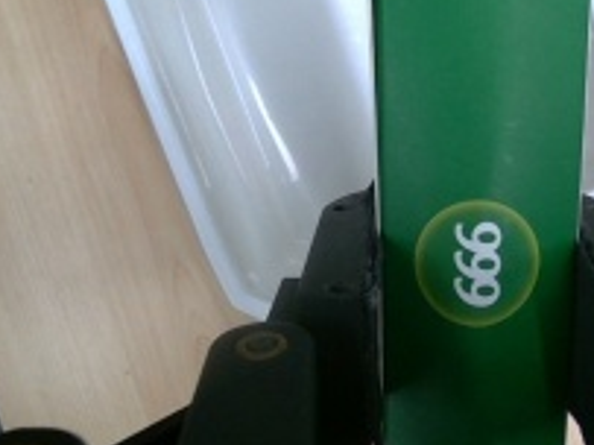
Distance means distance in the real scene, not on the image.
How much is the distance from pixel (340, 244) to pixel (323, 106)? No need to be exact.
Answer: approx. 286 mm
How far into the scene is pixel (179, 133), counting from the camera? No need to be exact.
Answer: approx. 255 mm
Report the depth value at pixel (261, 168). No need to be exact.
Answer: approx. 377 mm
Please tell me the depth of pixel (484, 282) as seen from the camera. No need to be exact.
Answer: approx. 87 mm
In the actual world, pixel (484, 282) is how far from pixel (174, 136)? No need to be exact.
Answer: approx. 185 mm
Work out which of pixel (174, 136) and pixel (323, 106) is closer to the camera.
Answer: pixel (174, 136)
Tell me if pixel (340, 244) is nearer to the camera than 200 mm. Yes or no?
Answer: yes
